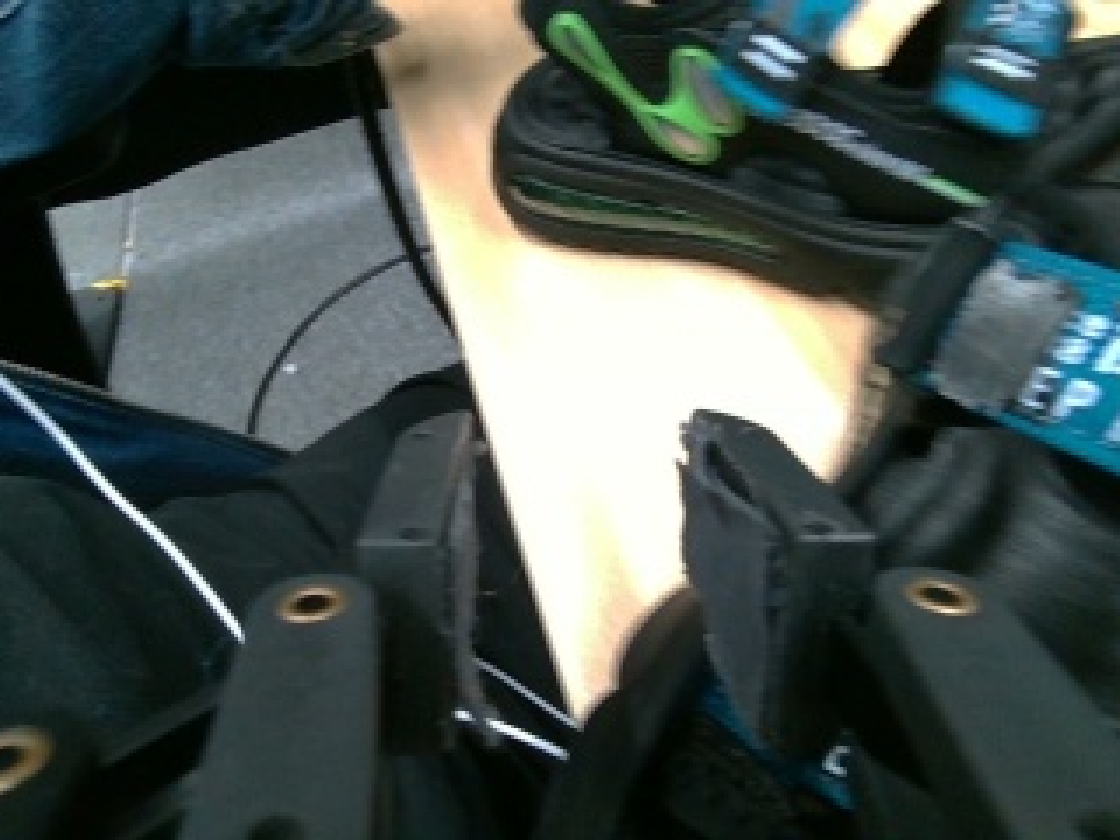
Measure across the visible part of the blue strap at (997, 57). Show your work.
Real span ≈ 2.2 cm
Endpoints: (951, 43), (1051, 74)
Span in pixels = √((1051 − 951)² + (74 − 43)²) = 105 px
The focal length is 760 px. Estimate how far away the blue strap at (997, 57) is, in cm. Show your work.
Depth = focal length × real span ÷ span in pixels = 760 × 2.2 ÷ 105 = 15.9 cm
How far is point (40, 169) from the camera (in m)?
0.286
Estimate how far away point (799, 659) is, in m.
0.069
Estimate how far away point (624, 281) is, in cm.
22.5
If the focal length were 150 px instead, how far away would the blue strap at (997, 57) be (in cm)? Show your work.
Depth = focal length × real span ÷ span in pixels = 150 × 2.2 ÷ 105 = 3.1 cm
